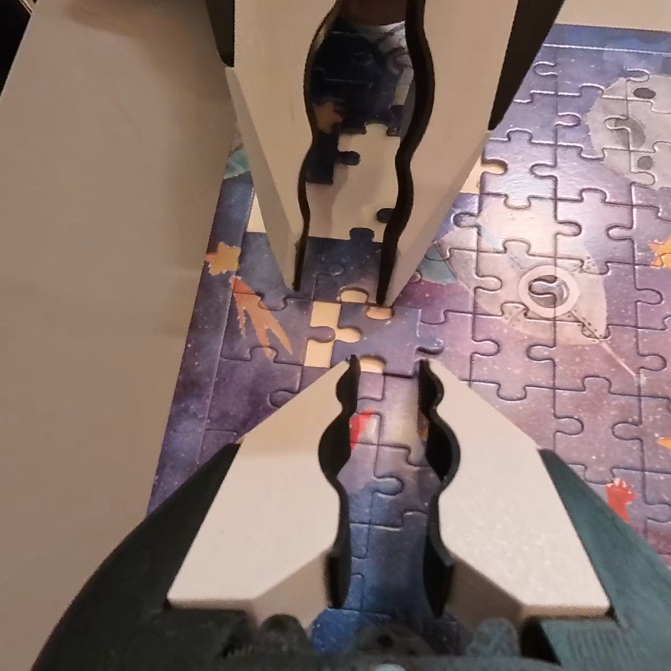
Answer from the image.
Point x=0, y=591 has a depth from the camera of 14.3 centimetres.
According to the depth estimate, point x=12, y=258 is 19.5 centimetres from the camera.
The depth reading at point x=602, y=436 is 13.5 centimetres.
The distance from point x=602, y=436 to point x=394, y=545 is 8.3 centimetres.
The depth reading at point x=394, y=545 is 13.0 centimetres.
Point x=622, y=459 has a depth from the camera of 13.1 centimetres.
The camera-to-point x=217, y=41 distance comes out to 12.3 centimetres.
